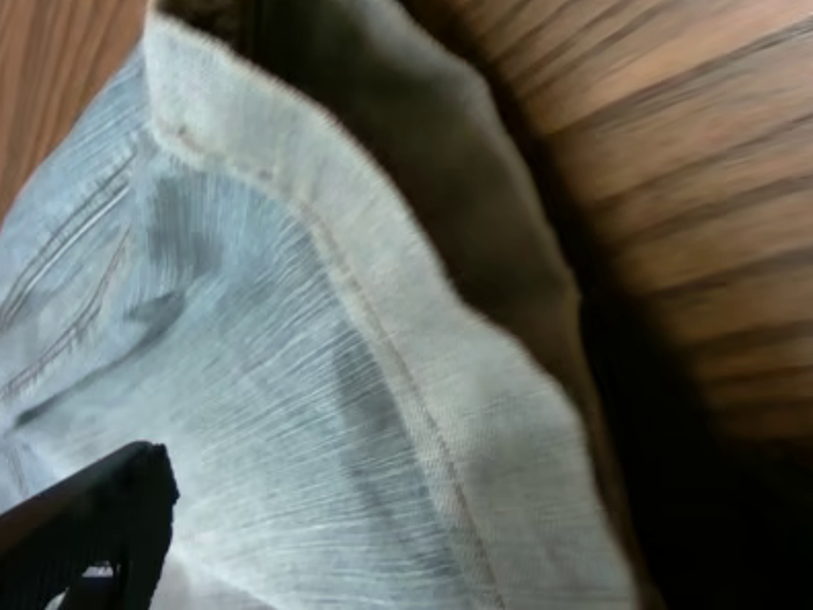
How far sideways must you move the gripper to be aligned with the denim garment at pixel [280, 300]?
Left by 35 mm.
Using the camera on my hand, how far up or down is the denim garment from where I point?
Up by 6 mm.
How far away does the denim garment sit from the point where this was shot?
130 mm.
